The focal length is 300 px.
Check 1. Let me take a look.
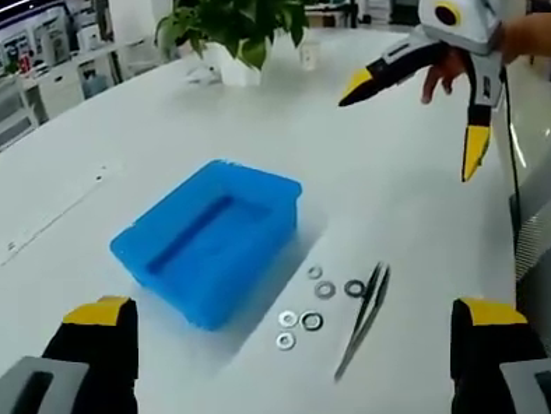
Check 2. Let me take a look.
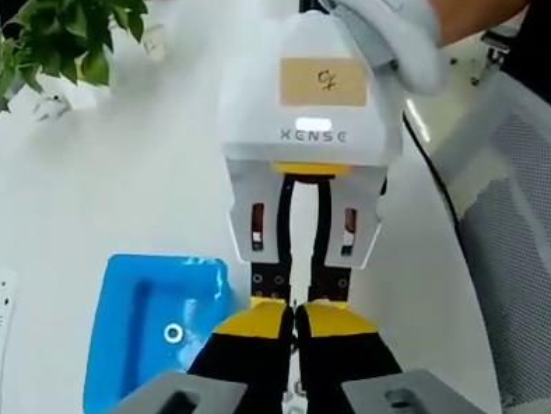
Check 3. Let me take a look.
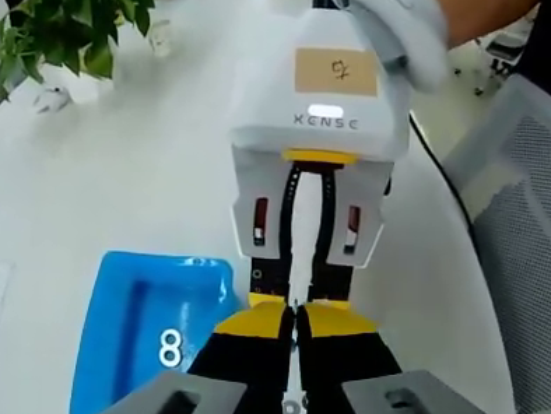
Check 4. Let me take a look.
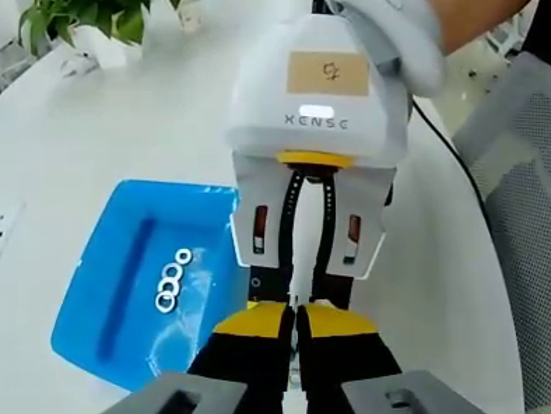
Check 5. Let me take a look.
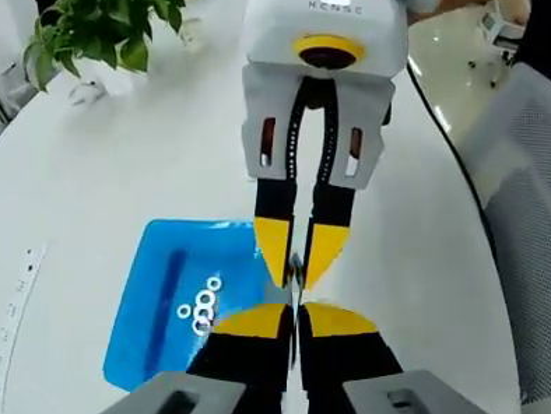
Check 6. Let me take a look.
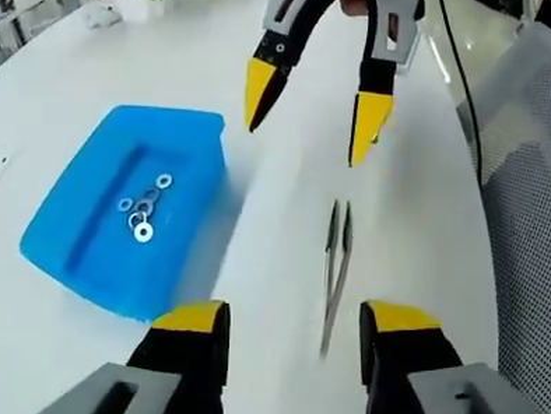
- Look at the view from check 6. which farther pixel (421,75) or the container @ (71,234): pixel (421,75)
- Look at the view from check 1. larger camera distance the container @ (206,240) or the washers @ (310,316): the container
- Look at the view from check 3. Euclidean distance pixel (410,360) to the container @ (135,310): 25 centimeters
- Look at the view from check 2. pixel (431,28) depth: 7 centimeters
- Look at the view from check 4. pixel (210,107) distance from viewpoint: 41 centimeters
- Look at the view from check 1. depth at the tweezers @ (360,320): 23 centimeters
